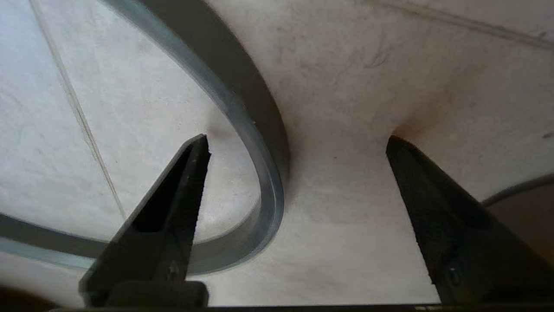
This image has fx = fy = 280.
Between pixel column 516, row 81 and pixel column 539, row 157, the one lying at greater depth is pixel column 539, row 157.
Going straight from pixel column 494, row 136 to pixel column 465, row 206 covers six centimetres.
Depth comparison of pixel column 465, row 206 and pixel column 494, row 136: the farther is pixel column 494, row 136.
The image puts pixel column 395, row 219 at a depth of eighteen centimetres.
